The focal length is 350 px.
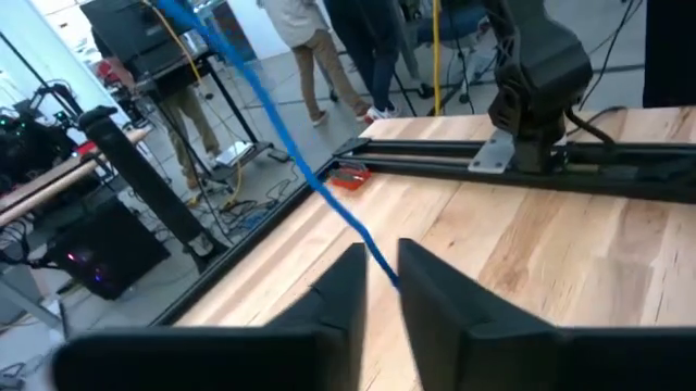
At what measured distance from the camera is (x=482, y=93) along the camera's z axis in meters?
2.349

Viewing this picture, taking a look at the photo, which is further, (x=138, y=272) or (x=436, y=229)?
(x=138, y=272)

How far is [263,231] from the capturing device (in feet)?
1.958

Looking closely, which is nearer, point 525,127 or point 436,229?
point 525,127

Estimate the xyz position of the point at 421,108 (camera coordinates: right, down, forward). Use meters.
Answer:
(0.508, -0.653, 2.533)

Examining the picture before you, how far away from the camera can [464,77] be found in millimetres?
2501

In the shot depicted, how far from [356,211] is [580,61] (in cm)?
33.8

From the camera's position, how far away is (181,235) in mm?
1887

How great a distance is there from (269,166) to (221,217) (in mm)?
635

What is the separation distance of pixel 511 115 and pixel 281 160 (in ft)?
8.688

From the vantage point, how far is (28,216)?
2045mm

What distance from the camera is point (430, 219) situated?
46.6 centimetres

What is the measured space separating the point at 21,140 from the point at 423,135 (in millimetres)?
2622

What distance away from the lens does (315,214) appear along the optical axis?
58.9 centimetres

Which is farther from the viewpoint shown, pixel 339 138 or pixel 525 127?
pixel 339 138

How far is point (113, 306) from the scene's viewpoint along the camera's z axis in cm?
220.6

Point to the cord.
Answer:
[374,255]

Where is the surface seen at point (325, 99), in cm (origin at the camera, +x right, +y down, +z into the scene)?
(-26.2, -103.5, 366.9)
